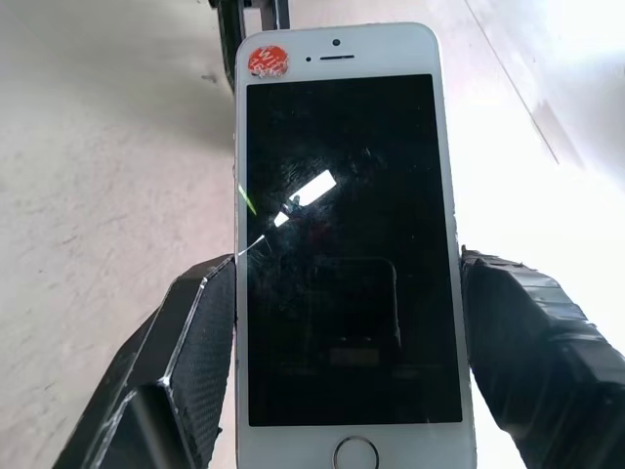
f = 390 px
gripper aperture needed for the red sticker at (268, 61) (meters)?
0.011 m

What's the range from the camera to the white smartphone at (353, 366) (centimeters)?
8.7 cm

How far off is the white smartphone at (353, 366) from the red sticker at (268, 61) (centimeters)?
8.5 cm

